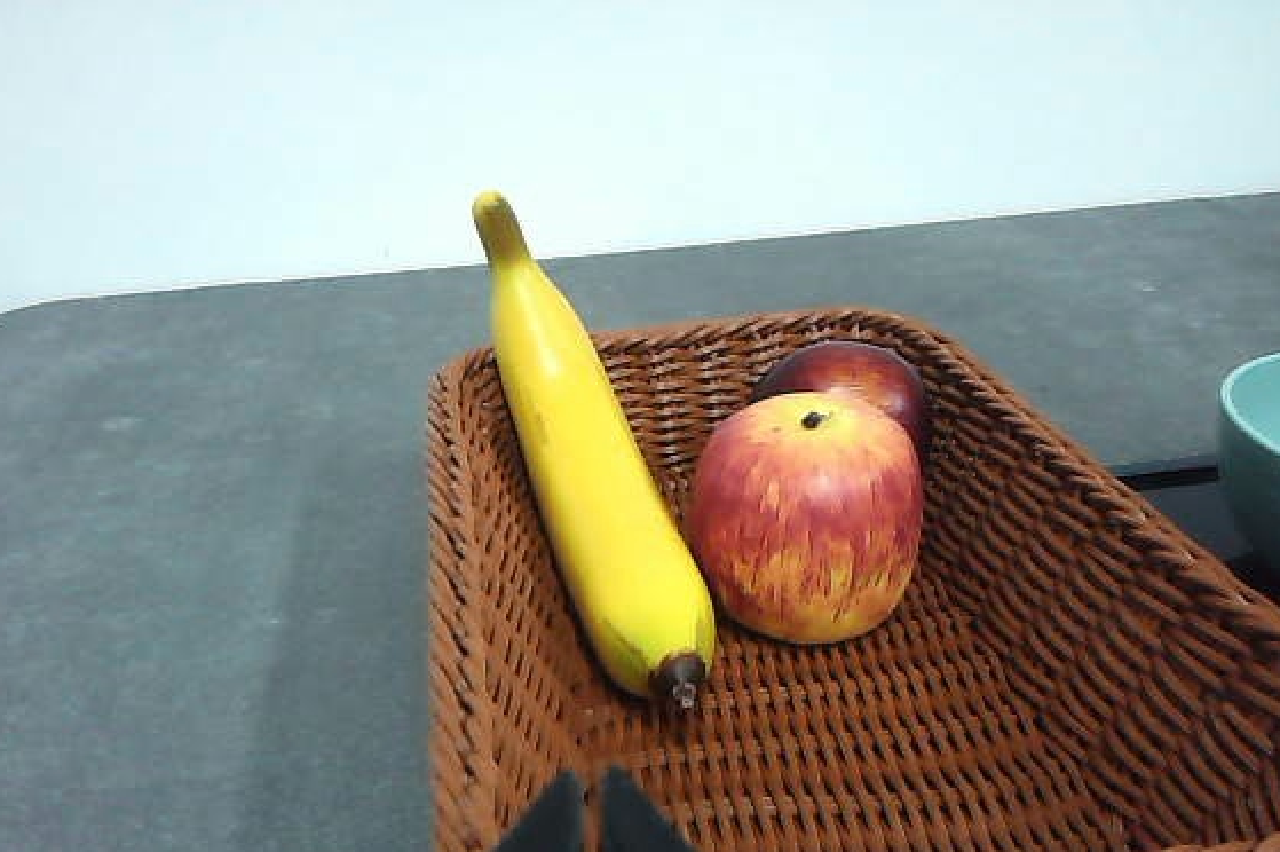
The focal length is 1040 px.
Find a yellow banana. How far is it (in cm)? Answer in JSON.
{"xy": [633, 578], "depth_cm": 28.7}
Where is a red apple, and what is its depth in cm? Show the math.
Position in the image: (807, 486)
Edges: (803, 395), (803, 642)
Apparent size = 642 - 395 = 247 px
Physical size ≈ 7.5 cm
Depth = focal length × physical size / apparent size = 1040 × 7.5 / 247 = 31.6 cm
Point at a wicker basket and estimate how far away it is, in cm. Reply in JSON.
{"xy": [1036, 784], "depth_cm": 27.4}
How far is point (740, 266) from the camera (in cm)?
67.1
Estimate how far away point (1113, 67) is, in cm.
69.4
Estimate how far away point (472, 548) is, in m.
0.28
